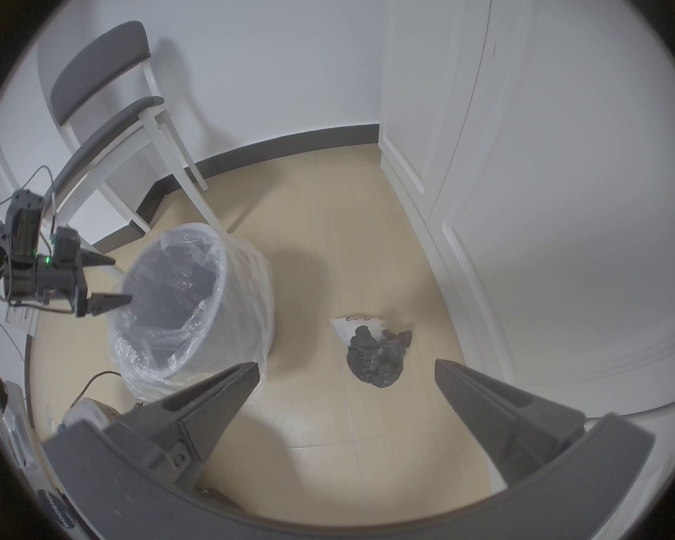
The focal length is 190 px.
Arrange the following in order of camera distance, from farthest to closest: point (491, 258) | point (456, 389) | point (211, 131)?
point (211, 131) > point (491, 258) > point (456, 389)

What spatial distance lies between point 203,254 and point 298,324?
0.243 meters

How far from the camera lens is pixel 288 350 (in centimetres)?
38.6

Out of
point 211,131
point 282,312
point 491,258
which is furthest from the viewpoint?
point 211,131

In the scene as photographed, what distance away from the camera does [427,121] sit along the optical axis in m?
0.291

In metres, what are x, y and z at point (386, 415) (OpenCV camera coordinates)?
(0.093, 0.282, 0.308)

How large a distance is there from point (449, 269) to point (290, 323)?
0.358m

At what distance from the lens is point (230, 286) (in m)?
0.205

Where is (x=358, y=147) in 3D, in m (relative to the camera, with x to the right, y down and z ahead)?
(0.091, -0.552, 0.769)

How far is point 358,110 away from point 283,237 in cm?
61.5

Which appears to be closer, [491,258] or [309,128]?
[491,258]

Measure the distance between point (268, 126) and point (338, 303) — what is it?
0.753 m

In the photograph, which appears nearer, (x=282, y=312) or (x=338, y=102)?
(x=282, y=312)

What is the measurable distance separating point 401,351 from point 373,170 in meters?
0.642

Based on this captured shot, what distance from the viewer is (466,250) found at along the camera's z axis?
286mm

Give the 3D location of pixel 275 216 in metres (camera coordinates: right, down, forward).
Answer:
(-0.198, -0.171, 0.582)

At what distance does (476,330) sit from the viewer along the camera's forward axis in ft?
0.906

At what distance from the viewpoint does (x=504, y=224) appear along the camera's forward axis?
0.190 metres

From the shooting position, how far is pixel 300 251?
1.664ft

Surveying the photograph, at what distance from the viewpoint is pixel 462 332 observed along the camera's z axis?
1.107 feet

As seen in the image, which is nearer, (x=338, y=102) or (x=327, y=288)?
(x=327, y=288)

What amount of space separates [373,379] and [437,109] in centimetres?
44.9

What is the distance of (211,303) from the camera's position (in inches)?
7.28
